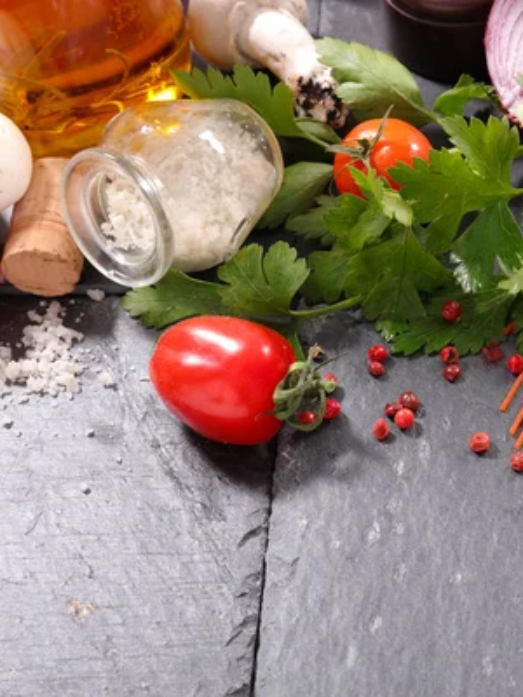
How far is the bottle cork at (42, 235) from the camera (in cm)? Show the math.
Opposite edges: (43, 158), (43, 296)
True size ≈ 4.0 cm
Size in the image = 296 − 158 = 138 px
Focal length ≈ 1620 px
Distance = focal length × true size ÷ size in the image = 1620 × 4.0 ÷ 138 = 47.0 cm
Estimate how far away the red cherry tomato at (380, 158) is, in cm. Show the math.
Opposite edges: (334, 156), (429, 156)
True size ≈ 2.8 cm
Size in the image = 429 − 334 = 95 px
Distance = focal length × true size ÷ size in the image = 1620 × 2.8 ÷ 95 = 47.7 cm
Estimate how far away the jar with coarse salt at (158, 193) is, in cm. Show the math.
Opposite edges: (60, 188), (280, 188)
True size ≈ 6.3 cm
Size in the image = 280 − 60 = 220 px
Distance = focal length × true size ÷ size in the image = 1620 × 6.3 ÷ 220 = 46.4 cm
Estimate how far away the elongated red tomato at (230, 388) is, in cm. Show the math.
Opposite edges: (148, 363), (294, 362)
True size ≈ 3.9 cm
Size in the image = √((294 − 148)² + (363 − 362)²) = 146 px
Distance = focal length × true size ÷ size in the image = 1620 × 3.9 ÷ 146 = 43.3 cm
